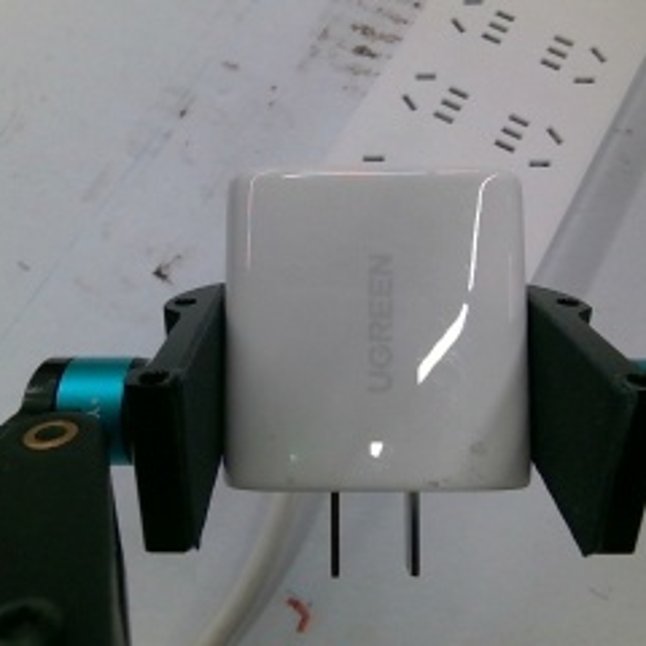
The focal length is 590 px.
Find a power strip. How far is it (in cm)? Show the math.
Pixel: (501, 82)
Edge pixels: (407, 32), (602, 141)
Size in the image = √((602 − 407)² + (141 − 32)²) = 223 px
Actual size ≈ 8.6 cm
Depth = focal length × actual size / size in the image = 590 × 8.6 / 223 = 22.8 cm
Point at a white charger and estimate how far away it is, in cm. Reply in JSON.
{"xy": [375, 329], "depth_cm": 7.8}
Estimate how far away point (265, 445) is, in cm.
7.9
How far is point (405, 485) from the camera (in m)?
0.078
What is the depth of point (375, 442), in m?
0.078
